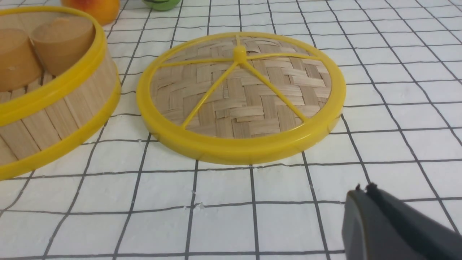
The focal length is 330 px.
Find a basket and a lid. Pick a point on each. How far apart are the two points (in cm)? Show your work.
Basket: at (54, 119), depth ≈ 29.0 cm
Lid: at (240, 95), depth ≈ 31.5 cm
Difference across the image ≈ 16.6 cm
Depth difference = 31.5 - 29.0 = 2.5 cm
Distance = sqrt(difference across the image^2 + depth difference^2) = sqrt(16.6^2 + 2.5^2) = 16.8 cm
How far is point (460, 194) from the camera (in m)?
0.255
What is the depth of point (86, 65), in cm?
30.4
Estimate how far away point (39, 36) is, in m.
0.341
